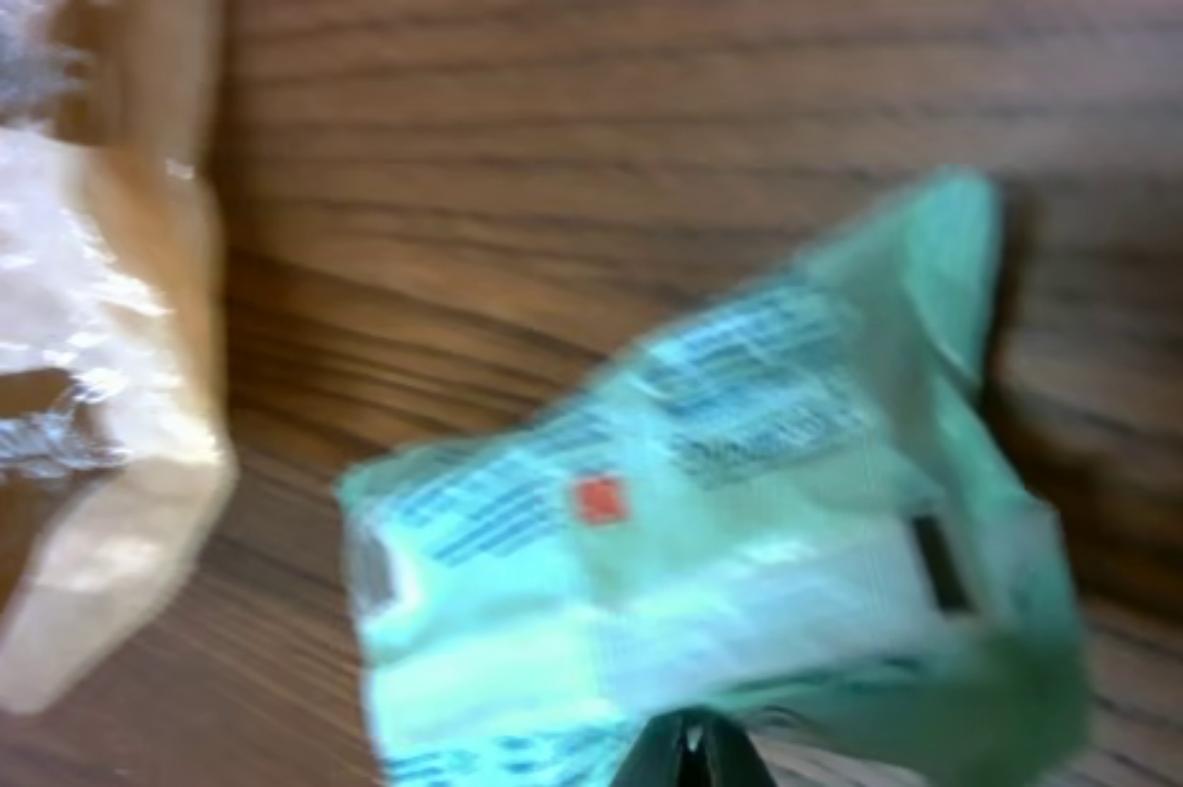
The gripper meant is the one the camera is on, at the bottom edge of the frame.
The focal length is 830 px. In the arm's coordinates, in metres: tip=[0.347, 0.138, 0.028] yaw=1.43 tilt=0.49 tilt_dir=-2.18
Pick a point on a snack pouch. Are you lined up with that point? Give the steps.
Snack pouch: at (752, 540)
Spot straight below the gripper: (795, 636)
Offset right in the image ≈ 0.006 m (measured parallel to the ground, though from here the point appears left of the landing spot)
Offset up in the image ≈ 0.027 m
Image right, in the arm's axes = (cos(yaw), sin(yaw)) = (cos(1.43), sin(1.43)) = (0.140, 0.990)
Image up, in the arm's axes = (-sin(yaw), cos(yaw)) = (-0.990, 0.140)
Move = offset right * image right + offset up * image up = 0.006 * (0.140, 0.990) + 0.027 * (-0.990, 0.140) = (-0.026, 0.010) m
New position = tip + move = (0.347, 0.138) + (-0.026, 0.010) = (0.321, 0.148) m
Distance to move = sqrt((-0.026)^2 + 0.010^2) = 0.028 m
Lined up (within 0.02 m)? 0.028 >= 0.02, so no
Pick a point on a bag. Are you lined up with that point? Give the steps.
Bag: at (52, 443)
Spot straight below the gripper: (795, 636)
Offset right in the image ≈ -0.142 m
Offset up in the image ≈ 0.022 m
Image right, in the arm's axes = (cos(yaw), sin(yaw)) = (cos(1.43), sin(1.43)) = (0.140, 0.990)
Image up, in the arm's axes = (-sin(yaw), cos(yaw)) = (-0.990, 0.140)
Move = offset right * image right + offset up * image up = -0.142 * (0.140, 0.990) + 0.022 * (-0.990, 0.140) = (-0.042, -0.137) m
New position = tip + move = (0.347, 0.138) + (-0.042, -0.137) = (0.305, 0.001) m
Distance to move = sqrt((-0.042)^2 + (-0.137)^2) = 0.143 m
Lined up (within 0.02 m)? 0.143 >= 0.02, so no
